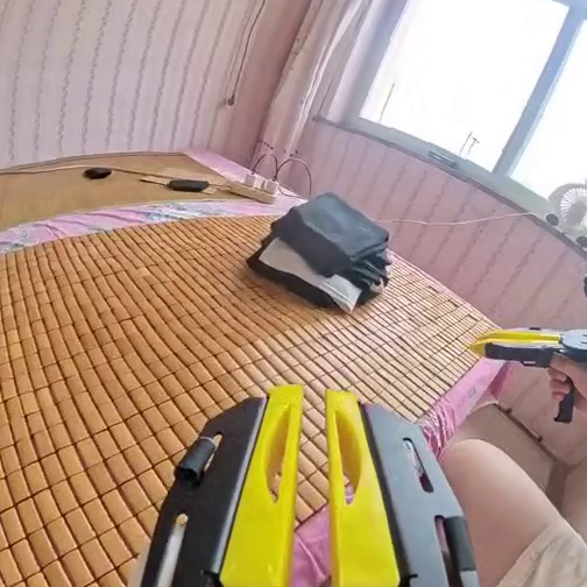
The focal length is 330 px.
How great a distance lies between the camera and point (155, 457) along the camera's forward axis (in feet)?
1.204

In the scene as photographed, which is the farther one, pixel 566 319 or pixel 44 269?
pixel 566 319

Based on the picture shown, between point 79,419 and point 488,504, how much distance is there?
0.588 metres

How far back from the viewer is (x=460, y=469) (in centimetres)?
42.3

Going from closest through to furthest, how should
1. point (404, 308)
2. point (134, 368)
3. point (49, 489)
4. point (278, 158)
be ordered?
point (49, 489) < point (134, 368) < point (404, 308) < point (278, 158)

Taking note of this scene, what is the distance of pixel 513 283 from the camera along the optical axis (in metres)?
1.423

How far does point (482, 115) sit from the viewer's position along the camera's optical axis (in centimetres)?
155.4

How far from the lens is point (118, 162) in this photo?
1.517 meters

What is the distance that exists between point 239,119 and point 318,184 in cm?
72.6

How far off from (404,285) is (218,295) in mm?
627

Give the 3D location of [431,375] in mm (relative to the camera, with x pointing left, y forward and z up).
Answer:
(-305, 666, -171)

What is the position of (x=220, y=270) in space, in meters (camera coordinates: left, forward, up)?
(0.178, 0.812, 0.060)

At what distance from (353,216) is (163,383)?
72.2 cm

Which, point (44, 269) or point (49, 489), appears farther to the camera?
point (44, 269)

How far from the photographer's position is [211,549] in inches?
2.16

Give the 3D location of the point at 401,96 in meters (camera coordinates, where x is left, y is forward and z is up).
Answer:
(-0.629, 1.870, 1.284)

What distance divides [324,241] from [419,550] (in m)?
0.775

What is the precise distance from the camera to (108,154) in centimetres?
164.5

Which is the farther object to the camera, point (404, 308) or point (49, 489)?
point (404, 308)

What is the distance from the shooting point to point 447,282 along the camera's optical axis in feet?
5.460

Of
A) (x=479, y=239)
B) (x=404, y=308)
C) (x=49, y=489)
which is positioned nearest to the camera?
(x=49, y=489)

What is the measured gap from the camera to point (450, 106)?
1674mm

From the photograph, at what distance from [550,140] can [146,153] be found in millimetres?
2162
